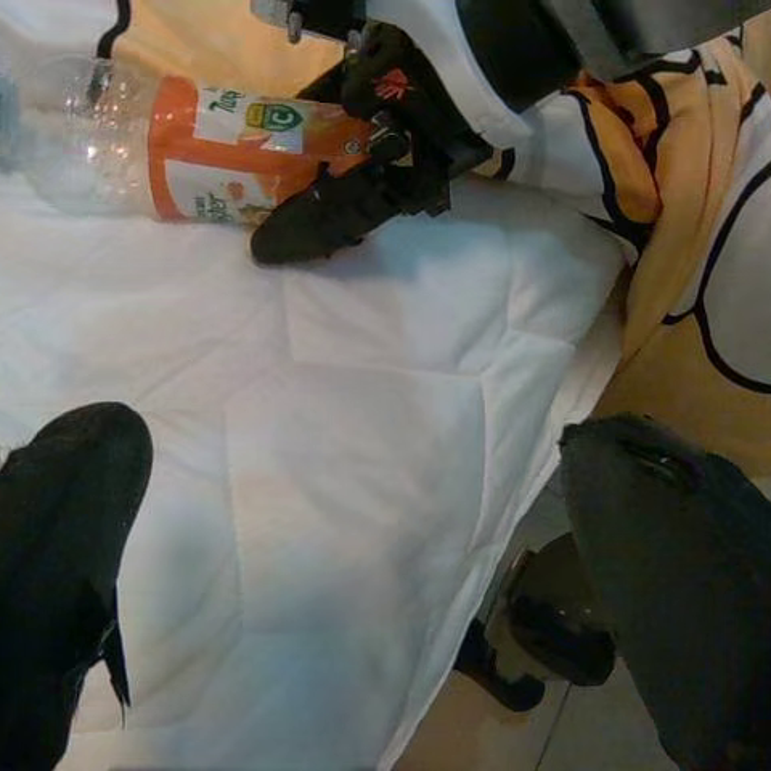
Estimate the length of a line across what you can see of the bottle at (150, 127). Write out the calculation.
Physical span ≈ 5.5 cm
Edge pixels: (144, 214), (154, 75)
Apparent span = sqrt((154 - 144)^2 + (214 - 75)^2) = 139 px
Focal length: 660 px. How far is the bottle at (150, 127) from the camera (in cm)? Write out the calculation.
Depth = focal length * physical span / apparent span = 660 * 5.5 / 139 = 26.1 cm
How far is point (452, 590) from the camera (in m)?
0.27
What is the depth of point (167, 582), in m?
0.22
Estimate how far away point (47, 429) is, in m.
0.09
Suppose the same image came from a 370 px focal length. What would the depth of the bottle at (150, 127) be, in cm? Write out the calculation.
Depth = focal length * physical span / apparent span = 370 * 5.5 / 139 = 14.6 cm
